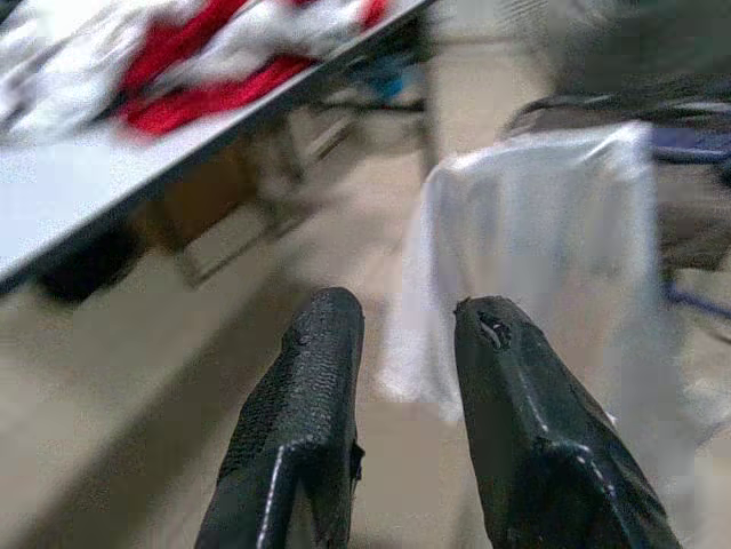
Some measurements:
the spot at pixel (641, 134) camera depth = 262 mm
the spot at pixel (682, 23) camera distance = 801 mm
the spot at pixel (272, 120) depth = 534 mm
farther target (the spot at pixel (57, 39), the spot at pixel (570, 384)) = The spot at pixel (57, 39)
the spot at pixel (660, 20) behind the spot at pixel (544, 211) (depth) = 477 mm
